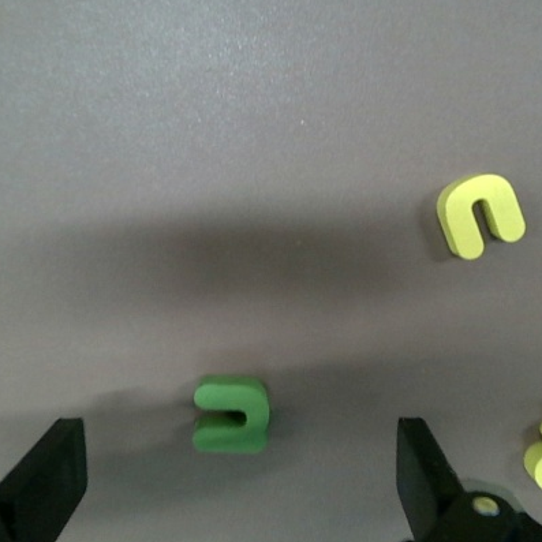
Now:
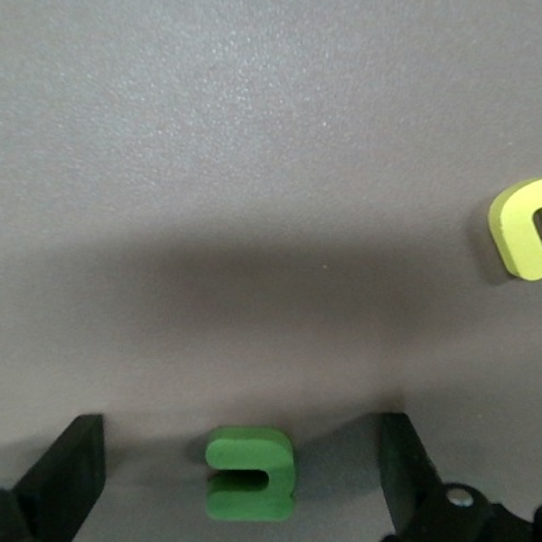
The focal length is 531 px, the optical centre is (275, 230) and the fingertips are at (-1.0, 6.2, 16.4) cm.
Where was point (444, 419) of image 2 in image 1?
[395, 373]
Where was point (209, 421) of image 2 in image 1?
[197, 369]
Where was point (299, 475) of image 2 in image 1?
[273, 415]
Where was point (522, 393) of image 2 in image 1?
[459, 353]
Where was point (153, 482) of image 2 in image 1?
[147, 420]
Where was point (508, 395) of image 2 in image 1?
[447, 354]
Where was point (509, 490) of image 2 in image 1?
[446, 432]
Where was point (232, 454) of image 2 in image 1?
[216, 397]
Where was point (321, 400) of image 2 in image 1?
[293, 355]
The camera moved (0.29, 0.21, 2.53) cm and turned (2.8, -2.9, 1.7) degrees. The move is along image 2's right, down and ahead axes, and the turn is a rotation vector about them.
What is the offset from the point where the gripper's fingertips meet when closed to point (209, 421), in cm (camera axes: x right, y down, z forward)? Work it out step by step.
In image 1: (197, 369)
Lens distortion: small
Without the rotation = (197, 369) rotated by (-2.8, 2.9, -1.7) degrees = (228, 398)
Parallax in y = 398 − 421 = -23 px
Pixels from centre = 398 − 230 = 168 px
Depth = (focal length × move down − pixels from centre × move ahead) / parallax = (531 × 0.21 − 168 × 2.53) / (-23) = (111.51 − 425.04) / (-23) = -313.53 / (-23) = 13.6 cm
Right of the camera = (x − centre x) × depth / focal length = (209 − 275) × 13.6 / 531 = -1.7 cm
Down from the camera = (y − centre y) × depth / focal length = (421 − 230) × 13.6 / 531 = 4.9 cm
Offset = (right, down, depth) − fingertips = (-1.7, 4.9, 13.6) − (-1.0, 6.2, 16.4) = (-0.7, -1.3, -2.8) cm
Would the fingertips close on that exact spot? maybe
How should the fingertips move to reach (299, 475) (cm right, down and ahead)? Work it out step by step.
In image 1: (273, 415)
Lens distortion: small
Without the rotation = (273, 415) rotated by (-2.8, 2.9, -1.7) degrees = (306, 444)
Parallax in y = 444 − 475 = -31 px
Pixels from centre = 444 − 230 = 214 px
Depth = (focal length × move down − pixels from centre × move ahead) / parallax = (531 × 0.21 − 214 × 2.53) / (-31) = (111.51 − 541.42) / (-31) = -429.91 / (-31) = 13.9 cm
Right of the camera = (x − centre x) × depth / focal length = (299 − 275) × 13.9 / 531 = 0.6 cm
Down from the camera = (y − centre y) × depth / focal length = (475 − 230) × 13.9 / 531 = 6.4 cm
Offset = (right, down, depth) − fingertips = (0.6, 6.4, 13.9) − (-1.0, 6.2, 16.4) = (1.6, 0.2, -2.5) cm
Would the fingertips close on that exact spot? maybe
